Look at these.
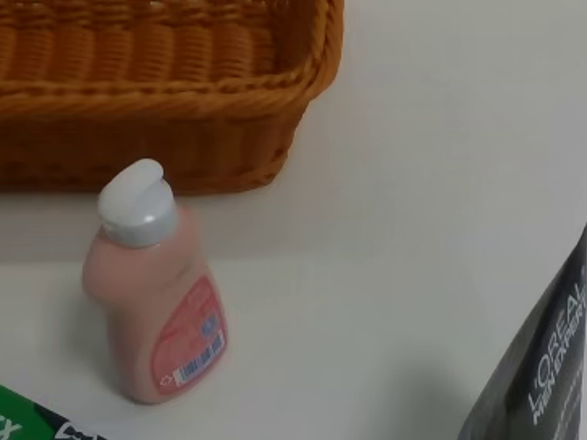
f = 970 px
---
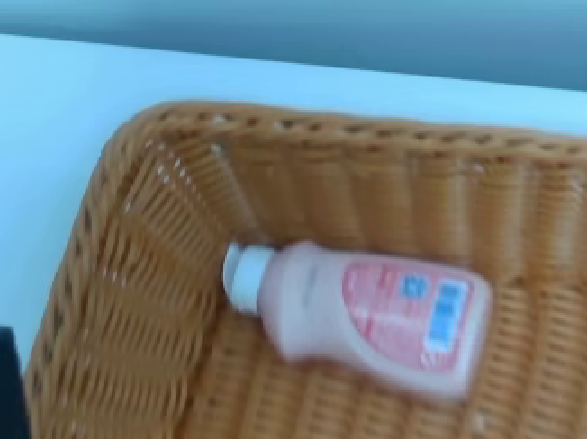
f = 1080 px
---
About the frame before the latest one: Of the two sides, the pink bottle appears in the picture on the left.
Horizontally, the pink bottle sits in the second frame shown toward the right.
